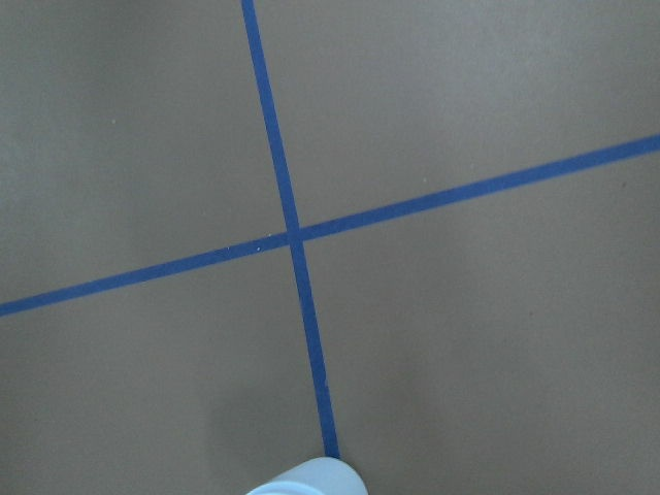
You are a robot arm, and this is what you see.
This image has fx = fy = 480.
Query: Taking depth into account, what's the distance between the surface at (189, 471) and the surface at (341, 422)?
Result: 0.117 meters
Query: Distance of the surface at (189, 471) from the lens?
Result: 0.338 meters
Query: How far does the surface at (453, 255) lie from the point of view of this shot?
Result: 0.318 meters
Query: please estimate depth for the surface at (575, 228)
Result: 0.303 meters
Query: For the log: distance between the surface at (453, 255) and the surface at (266, 122)?
Result: 0.170 meters
Query: Estimate how far the surface at (522, 58) lies from the surface at (575, 228) in the physical scene.
Result: 0.122 meters
Query: Tell me the distance from the camera to the surface at (341, 422).
Result: 0.319 meters
